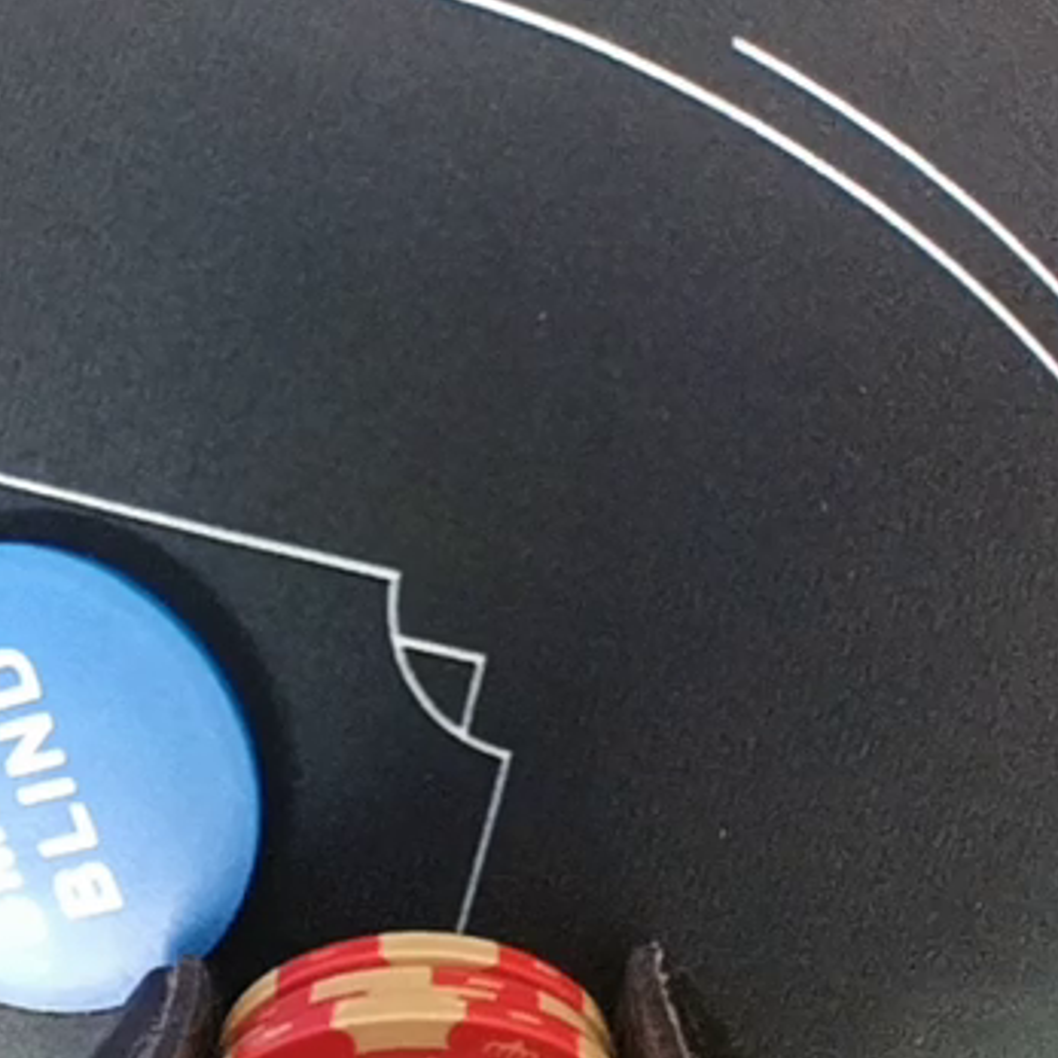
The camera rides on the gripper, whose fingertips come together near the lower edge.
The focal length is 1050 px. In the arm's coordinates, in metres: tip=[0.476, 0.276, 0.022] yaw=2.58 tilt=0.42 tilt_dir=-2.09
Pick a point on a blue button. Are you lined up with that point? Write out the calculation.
Blue button: pixel (35, 797)
Spot straight below the gripper: (415, 1017)
Error right in the picture ≈ -0.036 m
Error up in the picture ≈ 0.022 m
Picture right, in the arm's axes = (cos(yaw), sin(yaw)) = (cos(2.58), sin(2.58)) = (-0.846, 0.533)
Picture up, in the arm's axes = (-sin(yaw), cos(yaw)) = (-0.533, -0.846)
Move = error right * picture right + error up * picture up = -0.036 * (-0.846, 0.533) + 0.022 * (-0.533, -0.846) = (0.019, -0.038) m
Target = tip + move = (0.476, 0.276) + (0.019, -0.038) = (0.495, 0.238) m
Length of the move = sqrt(0.019^2 + (-0.038)^2) = 0.042 m
Lined up (within 0.02 m)? 0.042 >= 0.02, so no
